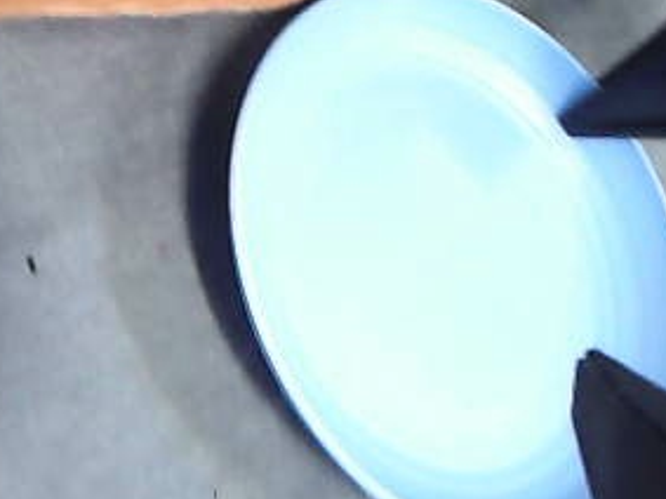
Operator: The point at (356,478) from the point at (168,380), distance in meters? Just the number.
Robot: 0.063
Operator: Which has the lower depth value, the point at (15,151) or the point at (321,64)?
Robot: point at (15,151)
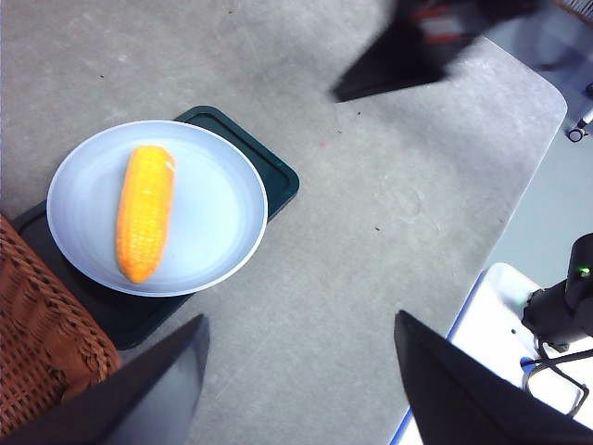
Operator: The point at (236,70) from the basket located at (38,324), distance in meters? Just the number.
Robot: 0.399
Operator: Which has the lower depth value, the basket located at (38,324) or the plate located at (217,209)?
Robot: basket
